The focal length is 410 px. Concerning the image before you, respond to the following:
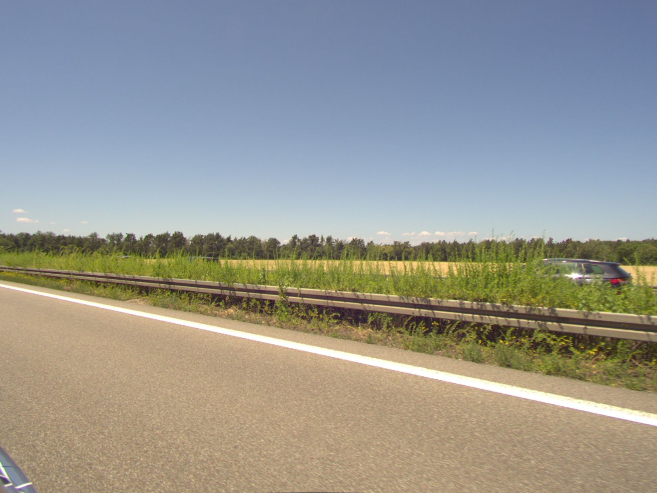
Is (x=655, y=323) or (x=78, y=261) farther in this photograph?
(x=78, y=261)

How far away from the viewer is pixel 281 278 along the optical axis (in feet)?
30.1

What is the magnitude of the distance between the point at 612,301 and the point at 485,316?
1.51 metres

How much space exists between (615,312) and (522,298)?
1.00 meters

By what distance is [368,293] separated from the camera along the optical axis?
7496 mm

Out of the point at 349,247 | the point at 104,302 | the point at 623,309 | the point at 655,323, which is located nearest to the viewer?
the point at 655,323

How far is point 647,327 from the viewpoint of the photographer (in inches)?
191

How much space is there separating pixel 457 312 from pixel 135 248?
40.3 feet

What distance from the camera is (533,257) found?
613cm

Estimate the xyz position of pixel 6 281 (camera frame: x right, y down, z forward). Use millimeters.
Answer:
(-16621, 1767, 20617)

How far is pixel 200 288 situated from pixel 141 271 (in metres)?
3.86

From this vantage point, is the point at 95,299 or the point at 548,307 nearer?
the point at 548,307

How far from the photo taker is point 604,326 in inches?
201

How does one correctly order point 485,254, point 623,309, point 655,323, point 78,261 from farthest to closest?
point 78,261, point 485,254, point 623,309, point 655,323

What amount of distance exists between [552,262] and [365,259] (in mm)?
3662

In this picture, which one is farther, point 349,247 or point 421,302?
point 349,247

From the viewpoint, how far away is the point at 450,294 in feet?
21.3

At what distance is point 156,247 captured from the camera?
15.9 metres

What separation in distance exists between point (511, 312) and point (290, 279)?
4613 millimetres

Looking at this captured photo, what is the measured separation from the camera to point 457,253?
6.91m

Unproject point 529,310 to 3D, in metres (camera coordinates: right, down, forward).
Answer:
(2.71, 0.84, 5.63)

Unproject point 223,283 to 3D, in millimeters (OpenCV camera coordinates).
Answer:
(-2493, 854, 9640)

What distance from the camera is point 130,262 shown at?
15002 millimetres
